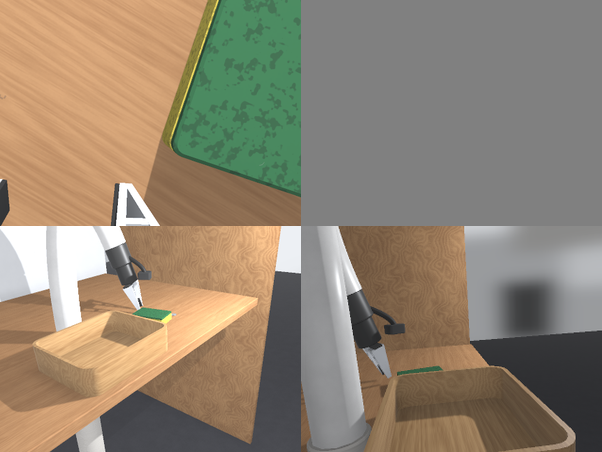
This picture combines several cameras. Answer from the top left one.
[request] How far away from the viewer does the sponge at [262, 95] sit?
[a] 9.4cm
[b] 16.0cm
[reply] a
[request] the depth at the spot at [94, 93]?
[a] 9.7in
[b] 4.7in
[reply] b
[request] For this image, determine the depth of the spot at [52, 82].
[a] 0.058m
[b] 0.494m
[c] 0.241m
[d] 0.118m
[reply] d
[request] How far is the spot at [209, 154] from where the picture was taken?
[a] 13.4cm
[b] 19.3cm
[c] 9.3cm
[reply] c
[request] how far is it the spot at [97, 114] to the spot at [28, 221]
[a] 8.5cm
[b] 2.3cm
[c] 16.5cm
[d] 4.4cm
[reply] d
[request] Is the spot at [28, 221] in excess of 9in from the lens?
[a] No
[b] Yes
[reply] a
